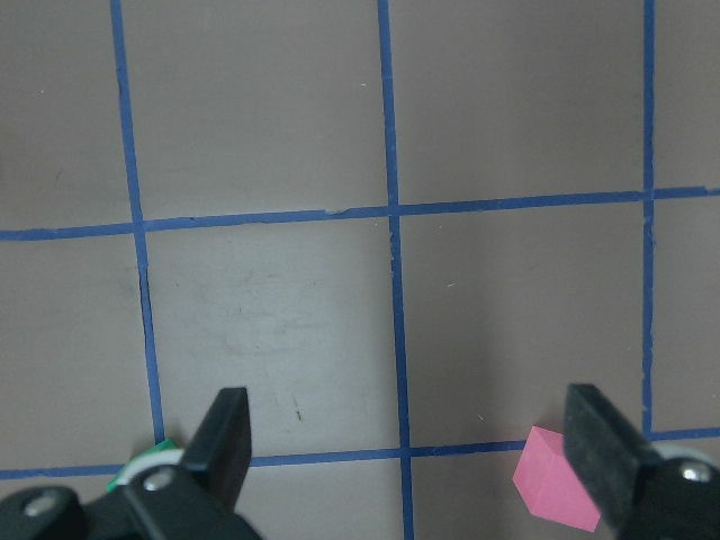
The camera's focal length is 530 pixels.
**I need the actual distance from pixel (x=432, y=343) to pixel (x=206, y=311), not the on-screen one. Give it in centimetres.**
21.5 centimetres

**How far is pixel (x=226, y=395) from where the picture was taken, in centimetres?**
13.8 centimetres

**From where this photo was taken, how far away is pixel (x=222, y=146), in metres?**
0.477 metres

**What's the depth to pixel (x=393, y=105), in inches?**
18.7 inches

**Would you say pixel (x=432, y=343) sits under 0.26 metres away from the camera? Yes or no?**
No

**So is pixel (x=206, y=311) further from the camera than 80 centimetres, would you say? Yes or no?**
No

